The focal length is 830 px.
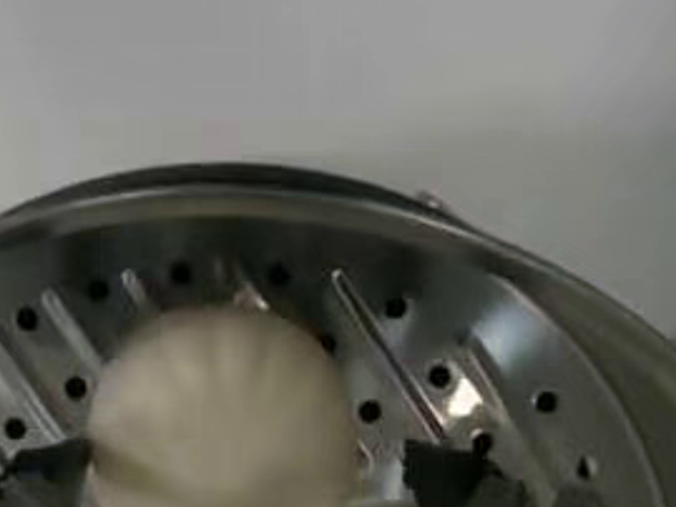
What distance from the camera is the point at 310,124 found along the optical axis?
0.380 metres

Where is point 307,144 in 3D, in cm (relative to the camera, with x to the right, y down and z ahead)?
(-1.5, -5.0, 38.1)

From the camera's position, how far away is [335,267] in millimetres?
241

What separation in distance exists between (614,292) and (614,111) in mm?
84

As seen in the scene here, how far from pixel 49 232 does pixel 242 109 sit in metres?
0.213

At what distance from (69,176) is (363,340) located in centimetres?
18.8

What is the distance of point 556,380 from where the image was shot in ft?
0.827

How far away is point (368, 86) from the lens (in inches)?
15.01

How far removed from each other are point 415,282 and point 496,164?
166 millimetres

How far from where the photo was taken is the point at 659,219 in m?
0.409

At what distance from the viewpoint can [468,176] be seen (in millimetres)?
393

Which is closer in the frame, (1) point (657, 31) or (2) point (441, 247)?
(2) point (441, 247)

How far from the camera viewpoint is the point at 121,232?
0.748 feet

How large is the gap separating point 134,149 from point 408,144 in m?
0.126

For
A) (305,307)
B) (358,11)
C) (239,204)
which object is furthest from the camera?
(358,11)

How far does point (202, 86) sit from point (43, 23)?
7.7 centimetres

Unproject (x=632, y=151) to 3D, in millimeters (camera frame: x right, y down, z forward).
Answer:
(132, -47, 402)

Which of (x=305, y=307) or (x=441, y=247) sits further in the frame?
(x=305, y=307)

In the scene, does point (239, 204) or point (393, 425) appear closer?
point (239, 204)

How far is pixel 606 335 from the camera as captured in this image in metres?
0.181

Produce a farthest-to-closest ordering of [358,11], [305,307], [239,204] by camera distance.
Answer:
1. [358,11]
2. [305,307]
3. [239,204]

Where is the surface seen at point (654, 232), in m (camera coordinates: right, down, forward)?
(0.145, -0.010, 0.410)

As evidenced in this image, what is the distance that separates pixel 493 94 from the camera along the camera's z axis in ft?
1.277
